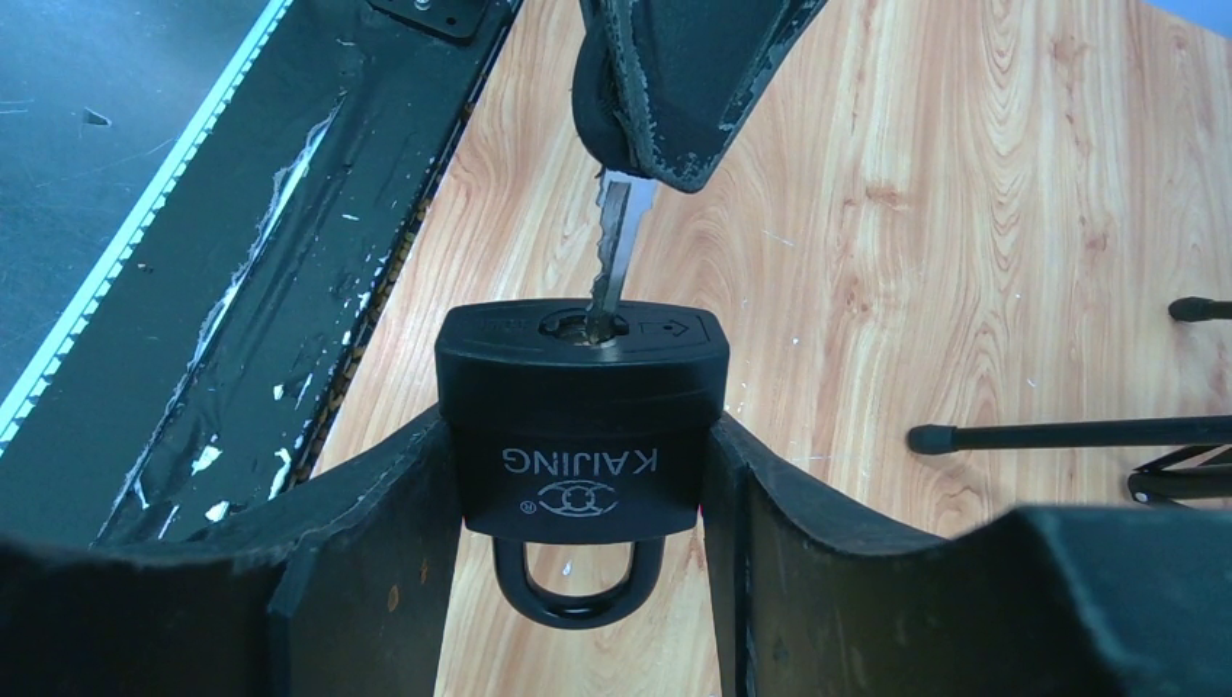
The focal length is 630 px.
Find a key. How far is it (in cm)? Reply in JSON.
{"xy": [626, 192], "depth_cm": 11.0}
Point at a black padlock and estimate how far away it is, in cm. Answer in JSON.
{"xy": [578, 420], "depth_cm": 11.7}
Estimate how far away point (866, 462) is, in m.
0.38
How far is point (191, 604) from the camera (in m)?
0.05
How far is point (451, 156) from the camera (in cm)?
38.0
